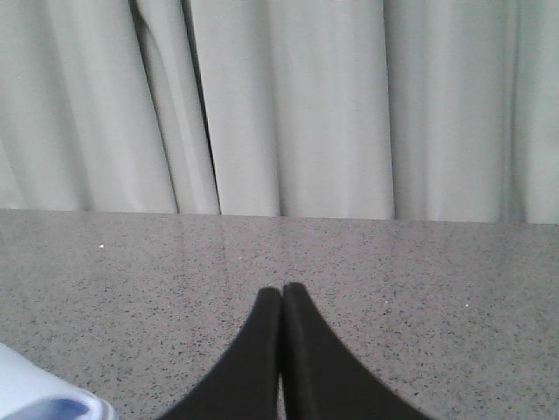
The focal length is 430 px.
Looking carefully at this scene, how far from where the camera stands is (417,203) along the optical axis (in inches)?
23.72

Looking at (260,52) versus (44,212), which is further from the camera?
(44,212)

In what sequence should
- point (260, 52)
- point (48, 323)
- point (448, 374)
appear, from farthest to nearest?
1. point (260, 52)
2. point (48, 323)
3. point (448, 374)

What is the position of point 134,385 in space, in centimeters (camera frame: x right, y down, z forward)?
(-11.6, 14.5, 33.9)

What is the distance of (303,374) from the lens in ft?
0.240

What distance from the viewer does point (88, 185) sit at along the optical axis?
0.744 m

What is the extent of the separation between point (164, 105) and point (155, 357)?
0.398 m

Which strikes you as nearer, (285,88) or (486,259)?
(486,259)

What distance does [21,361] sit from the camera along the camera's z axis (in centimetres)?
24.1

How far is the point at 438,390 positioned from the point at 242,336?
0.908ft

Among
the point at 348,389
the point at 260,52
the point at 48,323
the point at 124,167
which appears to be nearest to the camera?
the point at 348,389

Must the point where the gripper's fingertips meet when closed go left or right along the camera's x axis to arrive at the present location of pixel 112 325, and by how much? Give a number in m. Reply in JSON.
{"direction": "left", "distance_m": 0.165}

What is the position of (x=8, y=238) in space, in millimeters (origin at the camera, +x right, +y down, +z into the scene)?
(-407, 56, 640)

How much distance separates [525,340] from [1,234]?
27.52 inches

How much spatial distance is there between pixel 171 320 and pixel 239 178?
0.271 meters

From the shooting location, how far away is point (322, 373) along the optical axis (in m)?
0.073

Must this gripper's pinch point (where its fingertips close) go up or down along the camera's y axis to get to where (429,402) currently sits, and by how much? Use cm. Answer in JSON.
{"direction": "down", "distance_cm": 10.9}

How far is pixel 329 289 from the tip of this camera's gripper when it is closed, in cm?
33.7

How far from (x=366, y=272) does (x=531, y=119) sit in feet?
0.942

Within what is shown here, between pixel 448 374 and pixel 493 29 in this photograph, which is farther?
pixel 493 29

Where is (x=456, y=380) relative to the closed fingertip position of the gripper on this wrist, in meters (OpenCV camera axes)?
(0.128, 0.100, 0.201)

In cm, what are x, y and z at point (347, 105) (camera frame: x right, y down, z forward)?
(8.5, -12.5, 56.1)

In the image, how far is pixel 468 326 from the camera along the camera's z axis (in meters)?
0.374

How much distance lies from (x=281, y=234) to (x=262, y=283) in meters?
0.124

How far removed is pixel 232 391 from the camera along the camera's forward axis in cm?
6.8

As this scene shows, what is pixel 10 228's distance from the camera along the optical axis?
0.677 m

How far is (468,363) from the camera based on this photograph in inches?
13.15
